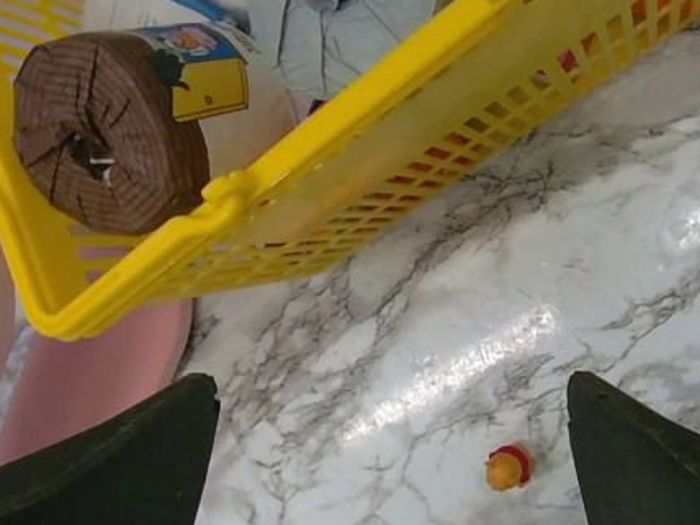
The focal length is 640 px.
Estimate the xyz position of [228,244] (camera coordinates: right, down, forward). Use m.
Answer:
(-0.067, -0.010, 0.367)

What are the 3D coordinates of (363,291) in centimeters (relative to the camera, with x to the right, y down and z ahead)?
(1.2, 2.4, 52.8)

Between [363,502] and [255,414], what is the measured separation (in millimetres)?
129

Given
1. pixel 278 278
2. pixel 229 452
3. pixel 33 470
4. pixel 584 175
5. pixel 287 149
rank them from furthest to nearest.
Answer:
pixel 229 452 → pixel 278 278 → pixel 584 175 → pixel 287 149 → pixel 33 470

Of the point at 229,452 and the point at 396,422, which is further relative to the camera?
the point at 229,452

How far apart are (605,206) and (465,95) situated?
16.1 cm

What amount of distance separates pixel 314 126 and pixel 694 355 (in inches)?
11.51

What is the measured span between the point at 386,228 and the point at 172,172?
0.20 meters

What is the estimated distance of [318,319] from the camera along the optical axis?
55.1 cm

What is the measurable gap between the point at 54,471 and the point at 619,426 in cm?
8.7

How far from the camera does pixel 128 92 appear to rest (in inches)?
12.95

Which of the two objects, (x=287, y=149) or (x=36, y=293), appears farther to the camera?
(x=36, y=293)

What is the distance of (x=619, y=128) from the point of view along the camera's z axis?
1.403ft

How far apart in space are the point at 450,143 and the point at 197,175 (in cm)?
15.0

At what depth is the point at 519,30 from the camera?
0.29 m

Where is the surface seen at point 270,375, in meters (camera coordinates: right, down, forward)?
(-0.069, 0.101, 0.575)

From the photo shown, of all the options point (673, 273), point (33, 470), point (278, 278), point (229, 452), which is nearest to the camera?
point (33, 470)

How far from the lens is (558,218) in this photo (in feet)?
1.47

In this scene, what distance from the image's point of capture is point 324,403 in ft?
1.79

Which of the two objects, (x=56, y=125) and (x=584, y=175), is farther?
(x=584, y=175)

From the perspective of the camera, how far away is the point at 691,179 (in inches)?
15.83

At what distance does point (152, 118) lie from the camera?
0.33 m

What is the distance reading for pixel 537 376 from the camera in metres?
0.45
